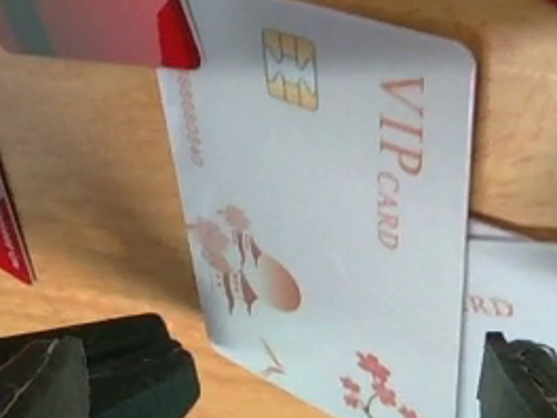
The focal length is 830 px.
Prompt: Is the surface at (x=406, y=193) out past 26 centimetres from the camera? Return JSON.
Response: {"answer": false}

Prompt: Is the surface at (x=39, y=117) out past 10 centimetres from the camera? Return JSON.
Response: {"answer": true}

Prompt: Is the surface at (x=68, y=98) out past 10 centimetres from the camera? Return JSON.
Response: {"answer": true}

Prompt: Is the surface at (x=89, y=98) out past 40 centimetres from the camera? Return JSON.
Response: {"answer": false}

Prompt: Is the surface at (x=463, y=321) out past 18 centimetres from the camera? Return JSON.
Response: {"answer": false}

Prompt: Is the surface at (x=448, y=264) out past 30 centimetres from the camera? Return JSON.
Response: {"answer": false}

